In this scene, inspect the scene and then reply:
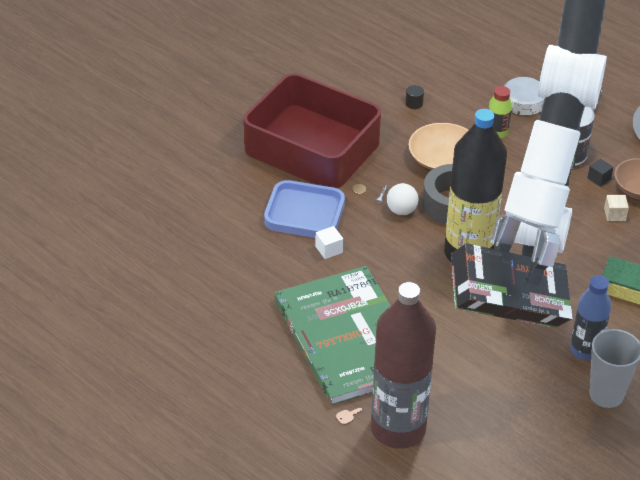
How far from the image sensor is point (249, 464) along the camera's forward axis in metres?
2.354

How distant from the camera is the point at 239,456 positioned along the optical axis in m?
2.365

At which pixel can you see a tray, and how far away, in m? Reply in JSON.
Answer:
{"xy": [303, 208], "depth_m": 2.763}

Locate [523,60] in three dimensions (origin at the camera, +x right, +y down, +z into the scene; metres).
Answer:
(0.411, -0.363, 3.089)

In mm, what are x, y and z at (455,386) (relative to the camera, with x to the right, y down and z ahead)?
(219, 237, 2472)

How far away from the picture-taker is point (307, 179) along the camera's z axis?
281.7 centimetres

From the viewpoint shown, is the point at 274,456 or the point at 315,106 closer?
the point at 274,456

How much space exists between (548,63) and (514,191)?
0.614 ft

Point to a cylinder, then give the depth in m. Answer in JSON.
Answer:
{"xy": [414, 97], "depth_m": 2.952}

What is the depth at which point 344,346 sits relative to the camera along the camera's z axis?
8.218 ft

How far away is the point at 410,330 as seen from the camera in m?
2.210

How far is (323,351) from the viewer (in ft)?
8.191

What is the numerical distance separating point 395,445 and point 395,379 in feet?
0.510

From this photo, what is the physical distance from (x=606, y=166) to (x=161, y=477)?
1.035 meters

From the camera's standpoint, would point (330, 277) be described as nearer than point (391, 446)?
No

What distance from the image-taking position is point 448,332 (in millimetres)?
2556

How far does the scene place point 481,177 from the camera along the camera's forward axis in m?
2.514

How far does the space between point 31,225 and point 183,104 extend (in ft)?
1.392

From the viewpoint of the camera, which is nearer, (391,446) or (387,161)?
(391,446)
